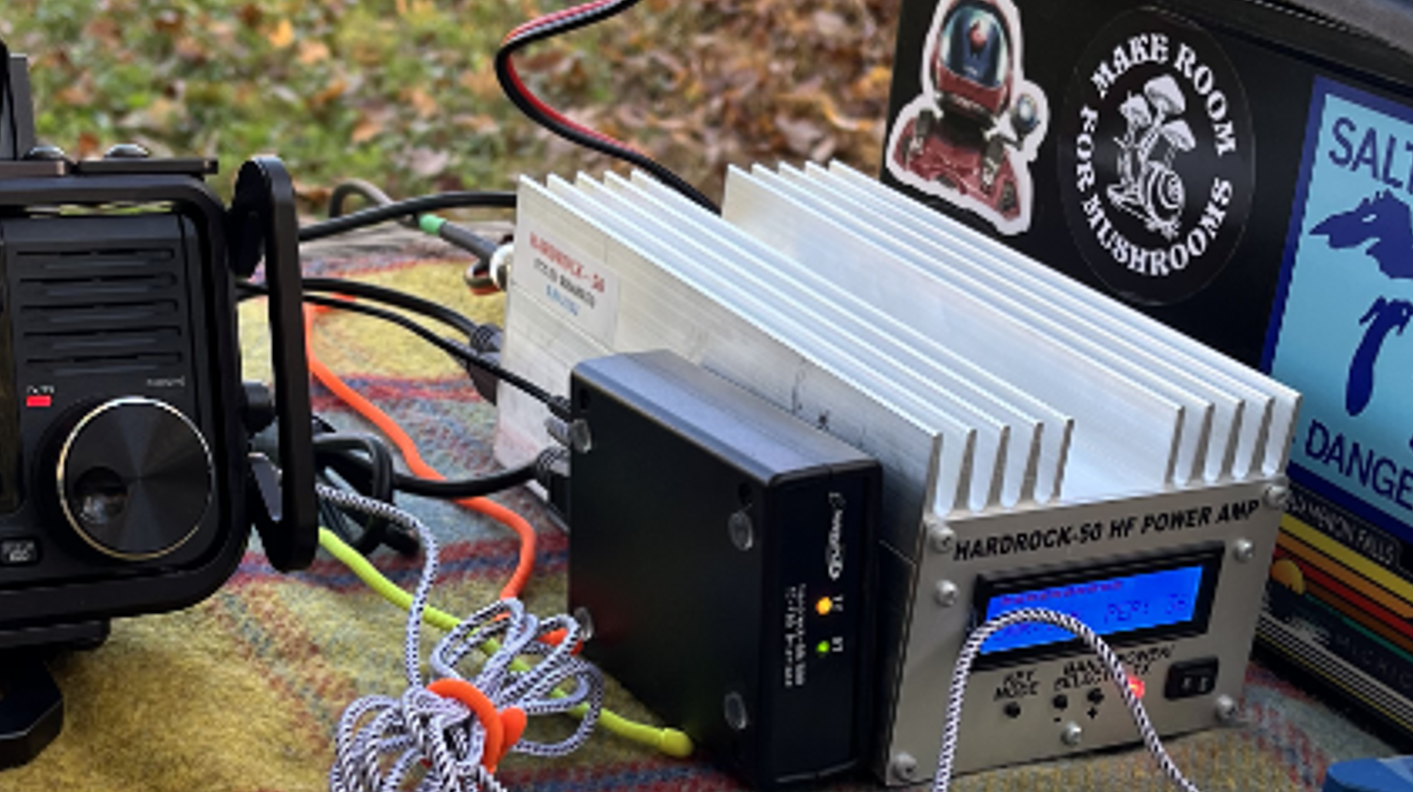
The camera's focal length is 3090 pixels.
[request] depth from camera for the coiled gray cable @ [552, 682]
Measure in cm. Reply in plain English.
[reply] The depth is 65 cm.
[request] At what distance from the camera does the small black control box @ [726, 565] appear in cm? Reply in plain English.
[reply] The small black control box @ [726, 565] sits about 61 cm away.
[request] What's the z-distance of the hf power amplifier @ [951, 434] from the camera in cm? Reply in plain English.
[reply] Approximately 60 cm.
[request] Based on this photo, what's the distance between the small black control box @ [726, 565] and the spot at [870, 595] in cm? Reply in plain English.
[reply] Roughly 3 cm in a straight line.
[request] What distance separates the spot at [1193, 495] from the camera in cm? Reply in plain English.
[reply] Roughly 63 cm from the viewpoint.
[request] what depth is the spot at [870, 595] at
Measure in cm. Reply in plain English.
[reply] 62 cm.
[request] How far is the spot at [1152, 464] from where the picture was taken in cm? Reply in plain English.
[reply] The camera is 63 cm from the spot at [1152, 464].
